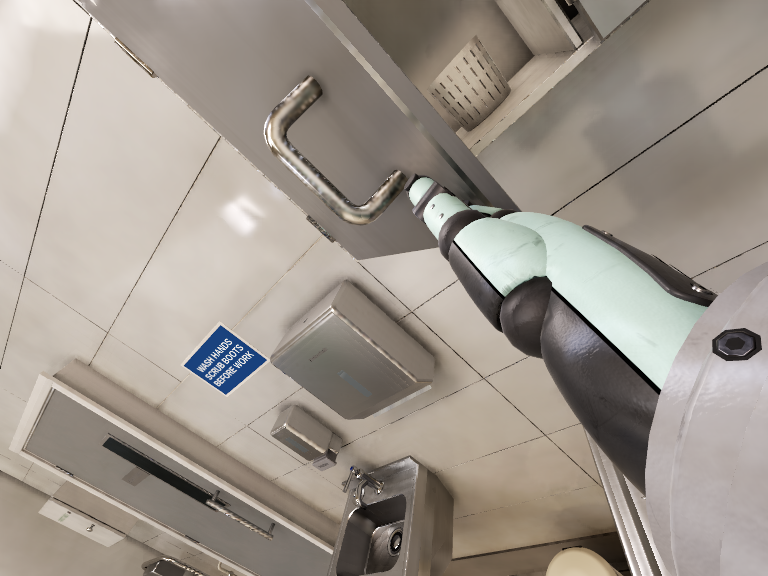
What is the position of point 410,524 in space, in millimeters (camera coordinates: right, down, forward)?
(84, 746, 1078)

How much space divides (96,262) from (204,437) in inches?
33.28

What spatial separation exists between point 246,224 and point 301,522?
4.647 feet

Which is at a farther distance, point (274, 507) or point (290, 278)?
point (274, 507)

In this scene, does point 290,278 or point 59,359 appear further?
point 59,359

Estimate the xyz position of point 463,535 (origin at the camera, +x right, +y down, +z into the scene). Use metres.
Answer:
(0.345, 1.073, 1.483)

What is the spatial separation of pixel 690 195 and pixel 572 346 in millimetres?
785

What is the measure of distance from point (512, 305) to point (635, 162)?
0.714 m

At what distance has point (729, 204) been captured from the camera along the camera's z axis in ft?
2.020

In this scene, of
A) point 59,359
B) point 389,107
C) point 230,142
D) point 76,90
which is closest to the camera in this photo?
point 389,107

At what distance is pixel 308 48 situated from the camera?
0.169m

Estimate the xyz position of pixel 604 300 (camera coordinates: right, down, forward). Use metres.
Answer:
(0.039, 0.002, 0.060)

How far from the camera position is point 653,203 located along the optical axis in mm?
638

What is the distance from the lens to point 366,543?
131.2cm

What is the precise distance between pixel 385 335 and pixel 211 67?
0.656 metres

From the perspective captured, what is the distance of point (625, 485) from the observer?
708 mm

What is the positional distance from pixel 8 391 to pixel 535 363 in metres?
2.255

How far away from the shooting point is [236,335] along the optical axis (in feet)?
3.486

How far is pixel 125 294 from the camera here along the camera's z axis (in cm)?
106.0

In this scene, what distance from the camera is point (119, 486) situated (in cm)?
168.0

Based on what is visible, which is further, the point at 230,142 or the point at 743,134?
the point at 743,134

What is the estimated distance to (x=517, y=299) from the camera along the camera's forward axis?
76 millimetres

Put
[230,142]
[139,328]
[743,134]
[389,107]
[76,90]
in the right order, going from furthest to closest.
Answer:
1. [139,328]
2. [76,90]
3. [743,134]
4. [230,142]
5. [389,107]
